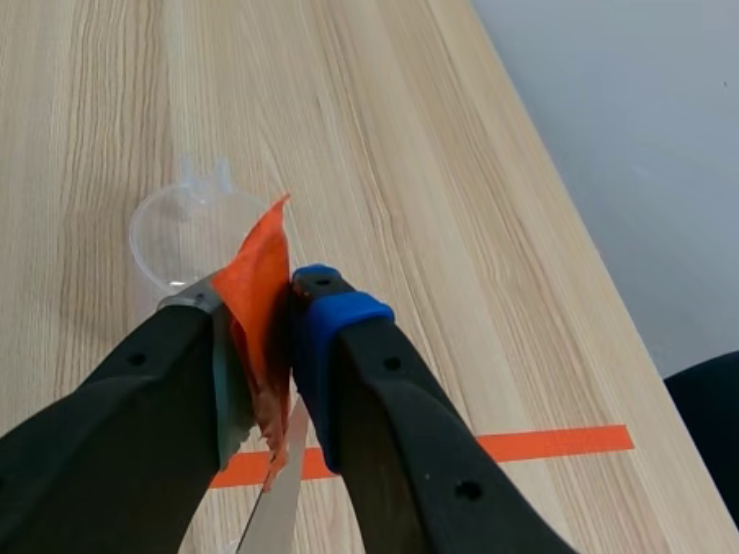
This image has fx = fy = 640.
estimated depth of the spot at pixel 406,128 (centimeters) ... 62.8
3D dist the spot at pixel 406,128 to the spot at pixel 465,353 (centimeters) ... 24.7
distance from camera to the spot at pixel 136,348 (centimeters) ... 9.2
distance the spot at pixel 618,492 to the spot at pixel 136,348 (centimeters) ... 45.7
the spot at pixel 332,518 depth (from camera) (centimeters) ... 38.4
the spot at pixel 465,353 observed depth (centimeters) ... 49.4
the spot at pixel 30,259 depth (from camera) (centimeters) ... 41.1
